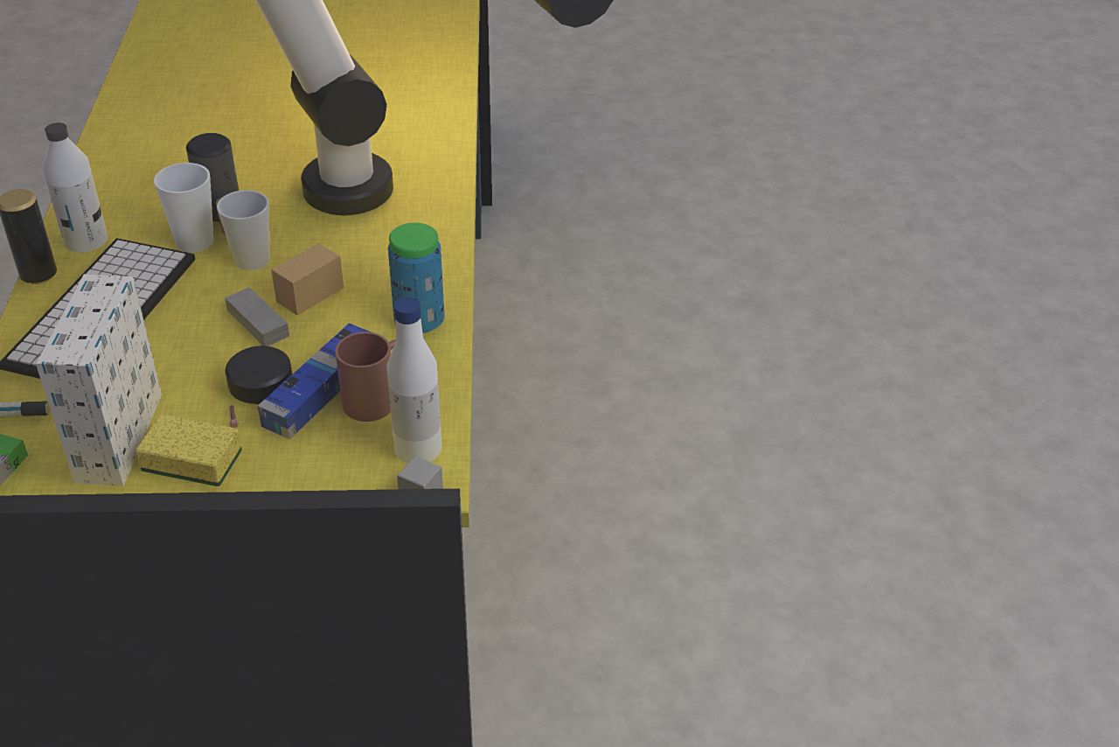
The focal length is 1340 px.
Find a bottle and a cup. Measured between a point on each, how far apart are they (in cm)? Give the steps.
Bottle: at (413, 387), depth ≈ 159.6 cm
Cup: at (187, 205), depth ≈ 194.2 cm
Offset in the image plane ≈ 44.7 cm
Depth offset = 194.2 − 159.6 = 34.6 cm
Total distance = √(offset in the image plane² + depth offset²) = √(44.7² + 34.6²) = 56.5 cm
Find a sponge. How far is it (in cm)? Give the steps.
Position in the image: (189, 450)
Edge pixels: (143, 440), (235, 459)
Size in the image = √((235 − 143)² + (459 − 440)²) = 94 px
Physical size ≈ 11.5 cm
Distance = focal length × physical size ÷ size in the image = 1340 × 11.5 ÷ 94 = 163.9 cm
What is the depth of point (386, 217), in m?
2.082
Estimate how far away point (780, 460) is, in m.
2.855
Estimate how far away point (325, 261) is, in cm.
189.8
